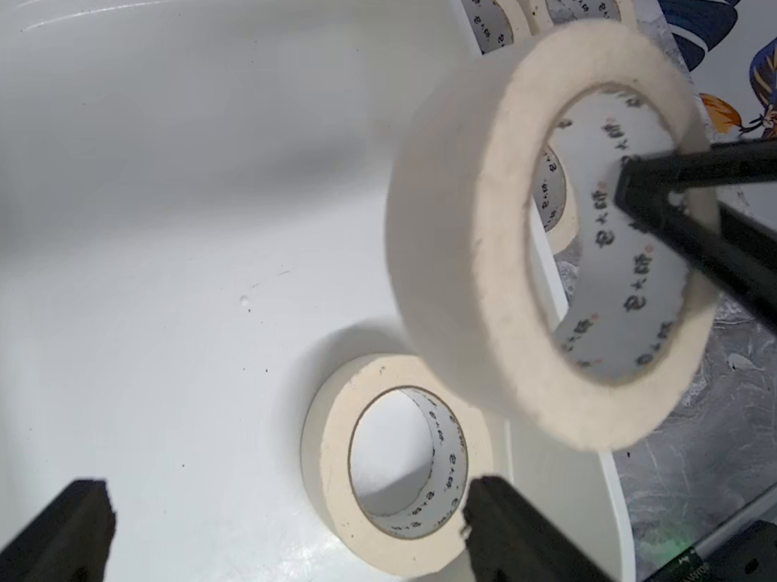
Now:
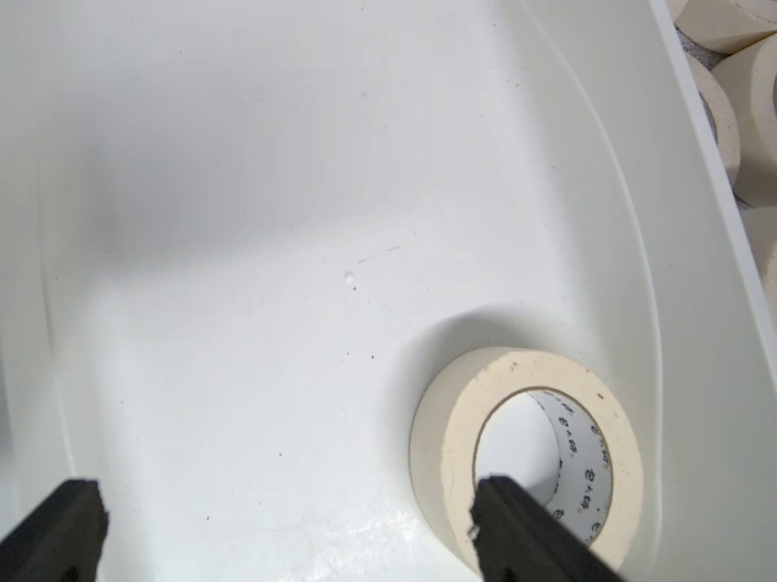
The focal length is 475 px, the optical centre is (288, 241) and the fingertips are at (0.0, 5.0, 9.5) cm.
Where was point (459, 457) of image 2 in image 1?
[336, 452]
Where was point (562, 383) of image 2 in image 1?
[423, 381]
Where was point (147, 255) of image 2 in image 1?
[50, 287]
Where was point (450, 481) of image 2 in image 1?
[328, 474]
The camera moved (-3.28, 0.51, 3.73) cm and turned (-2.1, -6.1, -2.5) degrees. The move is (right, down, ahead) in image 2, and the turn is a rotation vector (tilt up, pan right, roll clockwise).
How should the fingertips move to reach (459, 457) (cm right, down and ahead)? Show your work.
Match in image 1: (336, 452)
Lens distortion: small
Corrected for the turn = (336, 452) rotated by (2.1, 6.1, 2.5) degrees = (378, 438)
Parallax in x = 378 - 459 = -81 px
Pixels from centre = 378 - 288 = 90 px
Depth = (focal length × move right - pixels from centre × move ahead) / parallax = (475 × (-3.28) - 90 × 3.73) / (-81) = (-1558 - 335.7) / (-81) = -1893.7 / (-81) = 23.4 cm
Right of the camera ≈ 8.5 cm
Down from the camera ≈ 10.1 cm
Offset = (right, down, depth) - fingertips = (8.5, 10.1, 23.4) - (0.0, 5.0, 9.5) = (8.5, 5.1, 13.9) cm
Between the fingers? no
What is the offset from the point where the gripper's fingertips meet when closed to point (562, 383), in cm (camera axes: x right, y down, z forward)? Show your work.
Match in image 1: (423, 381)
Lens distortion: small
Corrected for the turn = (423, 381) rotated by (2.1, 6.1, 2.5) degrees = (472, 374)
Parallax in x = 472 - 562 = -90 px
Pixels from centre = 472 - 288 = 184 px
Depth = (focal length × move right - pixels from centre × move ahead) / parallax = (475 × (-3.28) - 184 × 3.73) / (-90) = (-1558 - 686.32) / (-90) = -2244.32 / (-90) = 24.9 cm
Right of the camera ≈ 14.4 cm
Down from the camera ≈ 7.1 cm
Offset = (right, down, depth) - fingertips = (14.4, 7.1, 24.9) - (0.0, 5.0, 9.5) = (14.4, 2.1, 15.4) cm
Between the fingers? no
